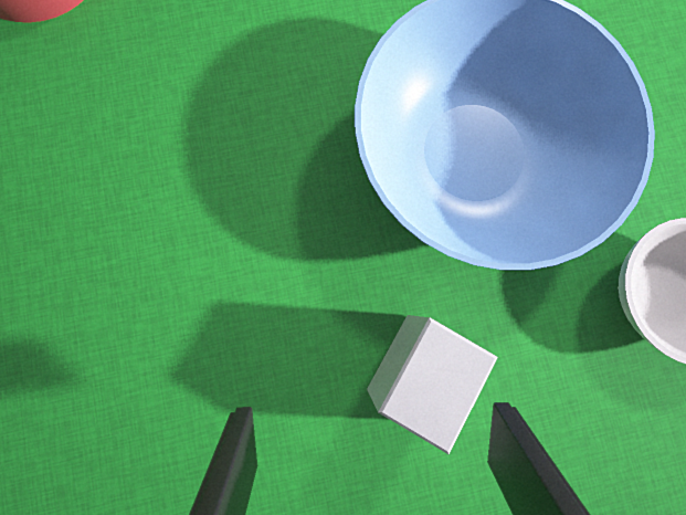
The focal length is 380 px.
Operator: distance from camera to the block at pixel <430, 380>?
Robot: From the viewpoint of this photo, the block at pixel <430, 380> is 172 millimeters away.
Operator: How far into the scene is pixel <246, 342>, counting from the camera?
Robot: Relative to the camera, pixel <246, 342> sits at a depth of 220 millimeters.
Operator: If I'm looking through this camera, how far away is the bowl at pixel <504, 127>?
Robot: Along the camera's viewing axis, the bowl at pixel <504, 127> is 238 millimeters out.
Operator: What's the camera depth reading for pixel <295, 302>?
Robot: Pixel <295, 302> sits 224 millimeters from the camera.
